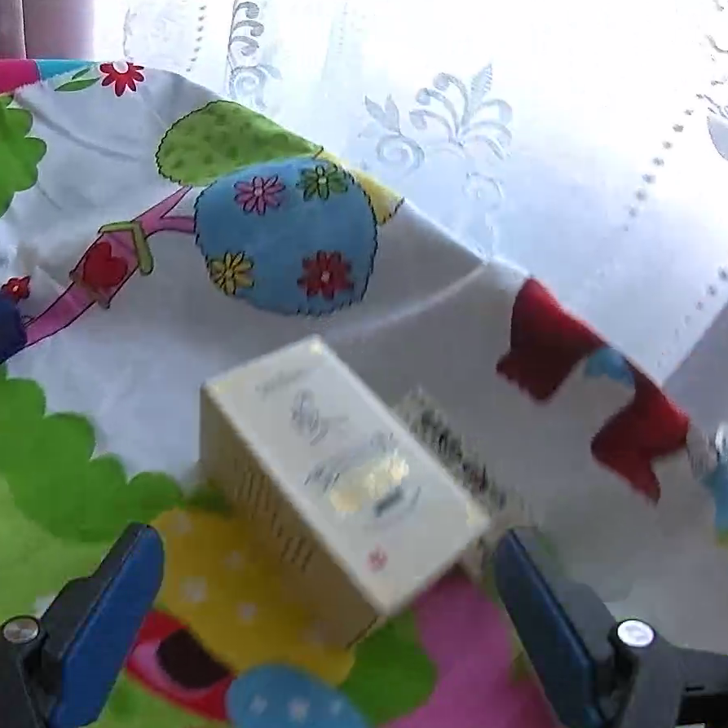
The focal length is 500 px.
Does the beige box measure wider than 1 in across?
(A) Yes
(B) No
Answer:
(A)
